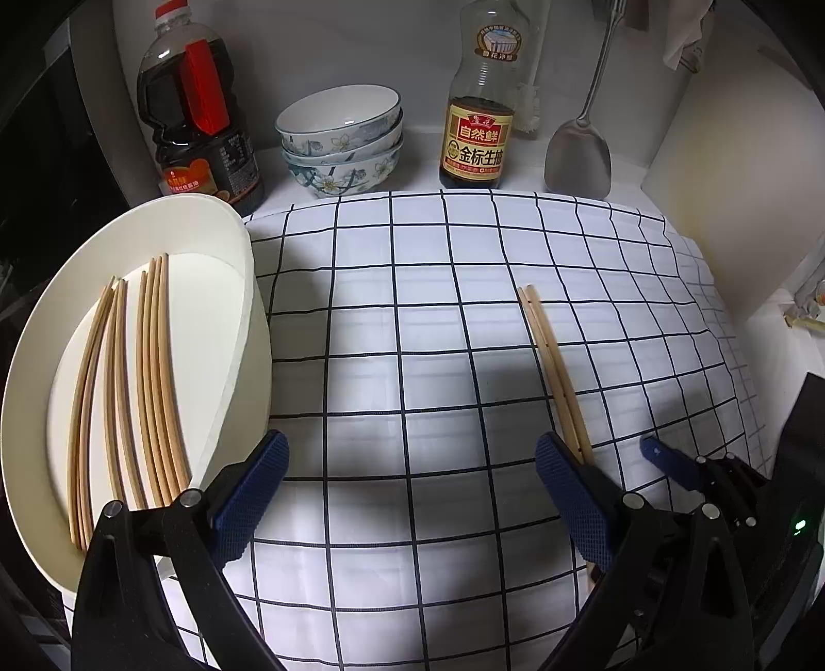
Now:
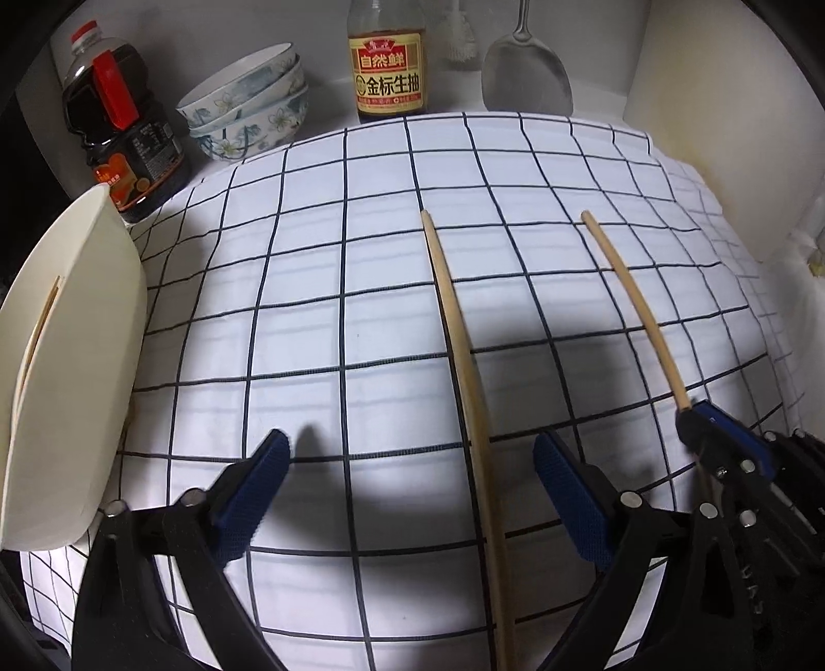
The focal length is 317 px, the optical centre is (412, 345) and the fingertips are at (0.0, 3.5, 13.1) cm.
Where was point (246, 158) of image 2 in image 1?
[342, 196]
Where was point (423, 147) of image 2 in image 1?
[508, 224]
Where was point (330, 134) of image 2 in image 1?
[427, 193]
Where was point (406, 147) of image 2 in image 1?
[495, 221]
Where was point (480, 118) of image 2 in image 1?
[547, 200]
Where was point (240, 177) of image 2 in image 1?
[345, 218]
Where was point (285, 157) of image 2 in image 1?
[390, 209]
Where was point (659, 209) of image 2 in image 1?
[667, 286]
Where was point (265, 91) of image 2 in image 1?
[378, 140]
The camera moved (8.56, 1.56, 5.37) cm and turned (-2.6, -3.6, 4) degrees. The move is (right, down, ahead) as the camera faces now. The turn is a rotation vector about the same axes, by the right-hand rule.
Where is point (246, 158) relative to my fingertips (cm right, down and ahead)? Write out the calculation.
Match in image 1: (342, 196)
Lens distortion: too large to triangulate
Depth ≈ 21.3 cm
Right of the camera ≈ -14.5 cm
Down from the camera ≈ -16.3 cm
Offset = (right, down, depth) - fingertips = (-14.5, -16.3, 21.3) - (0.0, 3.5, 13.1) = (-14.5, -19.8, 8.2) cm
Would closing now pinch that exact spot? no
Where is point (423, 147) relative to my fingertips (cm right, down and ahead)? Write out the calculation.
Match in image 1: (508, 224)
Lens distortion: too large to triangulate
Depth ≈ 19.8 cm
Right of the camera ≈ 0.8 cm
Down from the camera ≈ -14.3 cm
Offset = (right, down, depth) - fingertips = (0.8, -14.3, 19.8) - (0.0, 3.5, 13.1) = (0.8, -17.8, 6.7) cm
Would closing now pinch that exact spot? no
